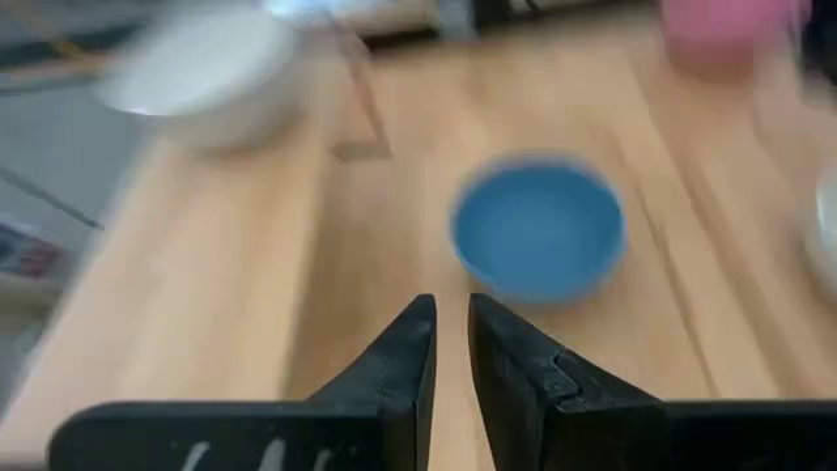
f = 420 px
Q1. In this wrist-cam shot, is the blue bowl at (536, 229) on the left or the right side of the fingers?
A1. right

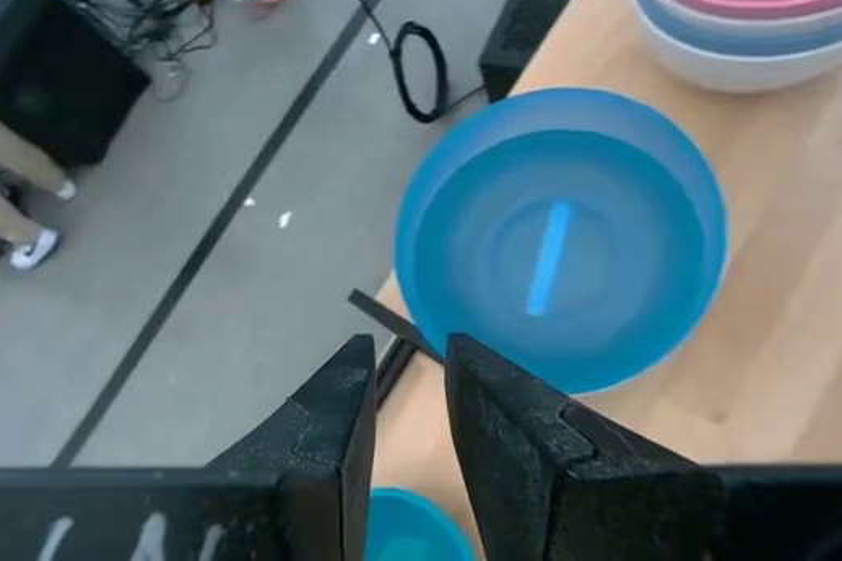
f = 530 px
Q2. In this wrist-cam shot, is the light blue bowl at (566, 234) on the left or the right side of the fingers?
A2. right

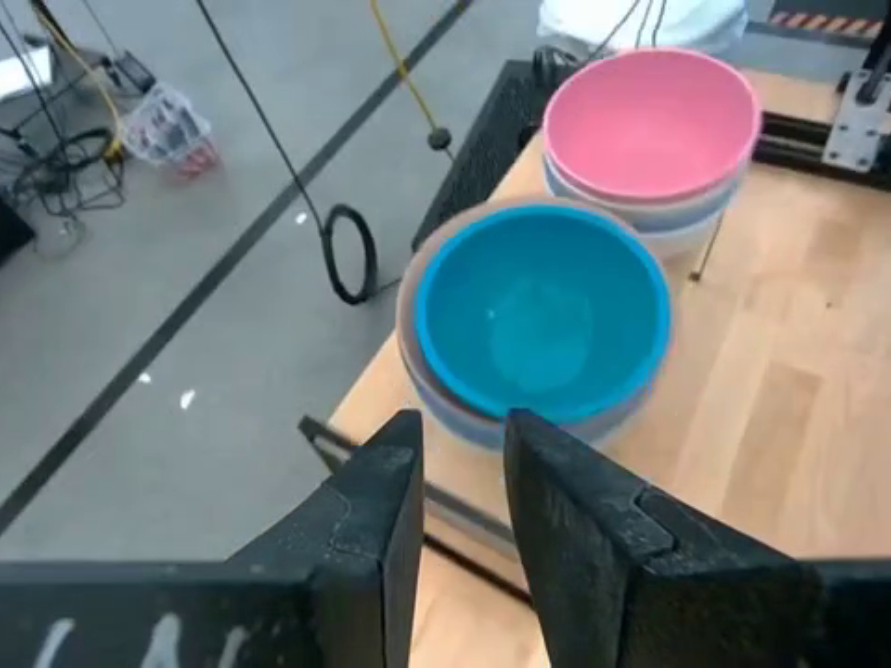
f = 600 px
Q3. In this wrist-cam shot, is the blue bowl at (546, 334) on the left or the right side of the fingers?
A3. right

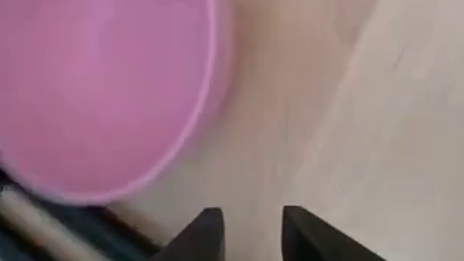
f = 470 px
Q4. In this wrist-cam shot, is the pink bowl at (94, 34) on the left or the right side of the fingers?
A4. left

